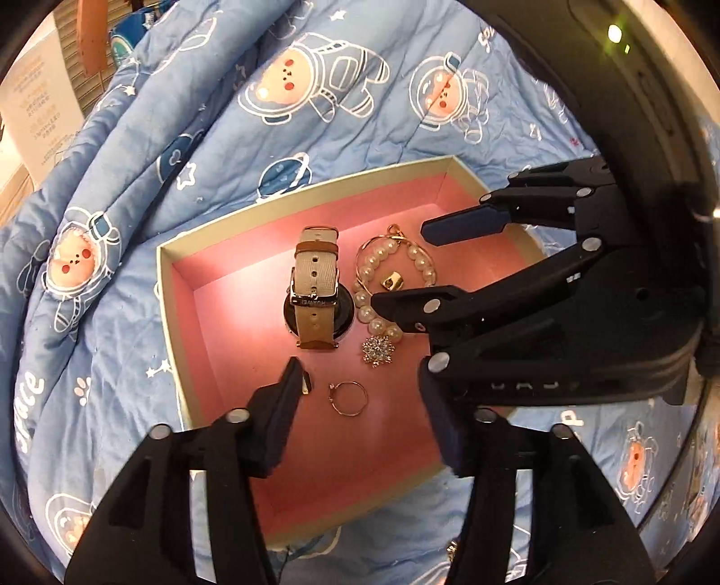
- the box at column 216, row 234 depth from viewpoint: 0.13 m.
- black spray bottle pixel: No black spray bottle in this image.
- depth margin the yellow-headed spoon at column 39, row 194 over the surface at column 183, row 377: Not found.
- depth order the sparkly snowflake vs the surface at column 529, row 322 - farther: The sparkly snowflake.
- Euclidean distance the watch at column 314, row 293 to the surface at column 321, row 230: 0.03 m.
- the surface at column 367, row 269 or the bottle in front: No bottle in this image.
